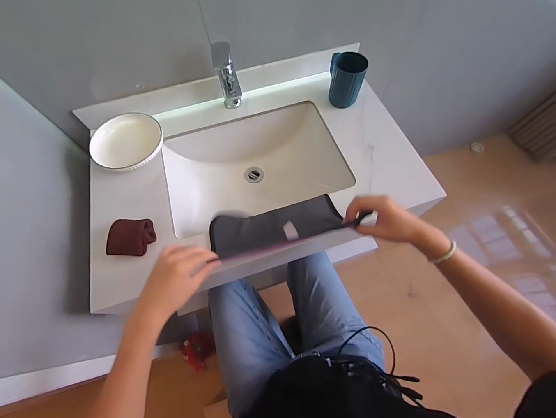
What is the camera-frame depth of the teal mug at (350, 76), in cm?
63.1
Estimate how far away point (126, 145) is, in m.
0.60
